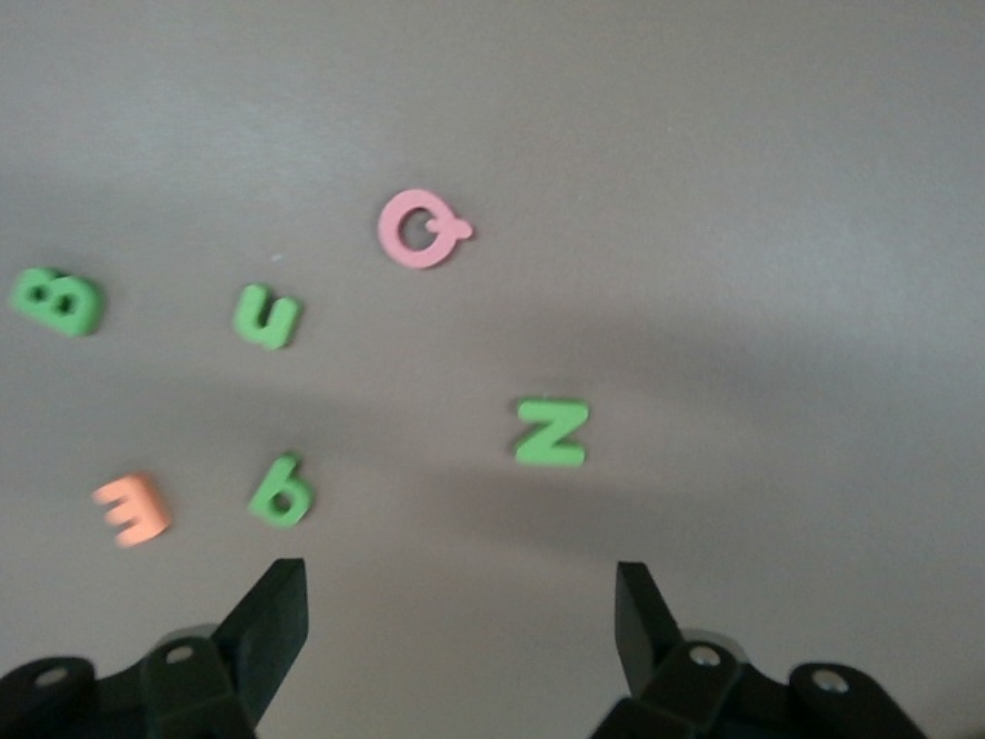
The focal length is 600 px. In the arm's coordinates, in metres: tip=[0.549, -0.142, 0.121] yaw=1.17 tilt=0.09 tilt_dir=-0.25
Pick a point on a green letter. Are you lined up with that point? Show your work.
Green letter: pixel (562, 416)
Where the gripper would land: (472, 461)
Error right in the image ≈ 0.043 m
Error up in the image ≈ 0.022 m
Image right, in the arm's axes = (cos(yaw), sin(yaw)) = (cos(1.17), sin(1.17)) = (0.390, 0.921)
Image up, in the arm's axes = (-sin(yaw), cos(yaw)) = (-0.921, 0.390)
Move = error right × image right + error up × image up = 0.043 × (0.390, 0.921) + 0.022 × (-0.921, 0.390) = (-0.003, 0.048) m
Goal = tip + move = (0.549, -0.142) + (-0.003, 0.048) = (0.546, -0.094) m
Distance to move = √((-0.003)² + 0.048²) = 0.048 m
Lined up (within 0.02 m)? 0.048 ≥ 0.02, so no
